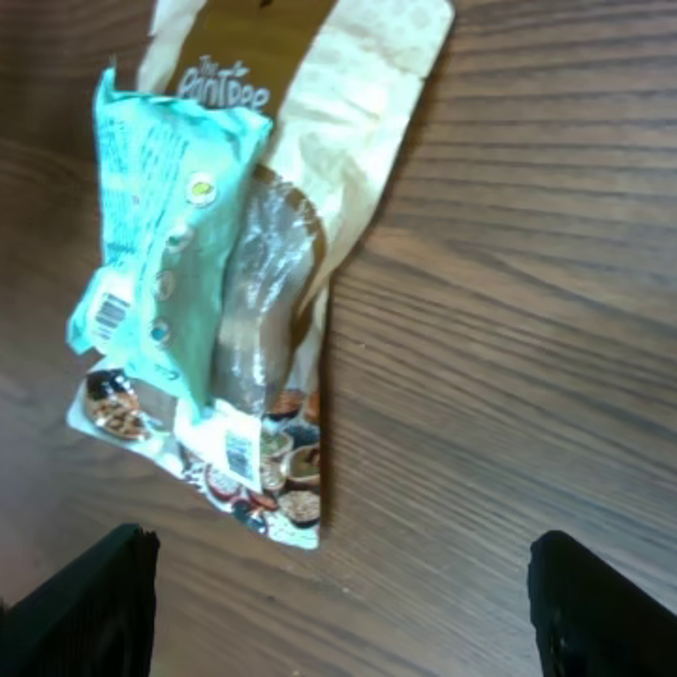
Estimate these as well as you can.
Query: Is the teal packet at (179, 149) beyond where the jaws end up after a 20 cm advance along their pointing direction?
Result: No.
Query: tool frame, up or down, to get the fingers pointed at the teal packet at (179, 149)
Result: Move the gripper up.
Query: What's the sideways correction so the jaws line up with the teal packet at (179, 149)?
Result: Close to 64 mm to the left.
